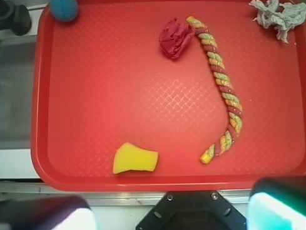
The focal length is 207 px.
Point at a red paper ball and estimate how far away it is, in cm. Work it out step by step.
Location: (174, 37)
Endpoints: (164, 53), (185, 22)
Span in the image = √((185 − 164)² + (53 − 22)²) = 37 px
Physical span ≈ 5.2 cm
Distance from the camera = focal length × physical span / span in the image = 207 × 5.2 / 37 = 29.1 cm
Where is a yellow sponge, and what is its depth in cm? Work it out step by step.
Location: (135, 158)
Endpoints: (114, 158), (158, 158)
Span in the image = 158 − 114 = 44 px
Physical span ≈ 6.0 cm
Distance from the camera = focal length × physical span / span in the image = 207 × 6.0 / 44 = 28.2 cm
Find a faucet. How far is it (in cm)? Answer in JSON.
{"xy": [7, 17], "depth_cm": 27.8}
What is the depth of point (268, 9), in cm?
29.4
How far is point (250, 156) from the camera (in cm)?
29.7
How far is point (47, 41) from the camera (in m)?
0.30
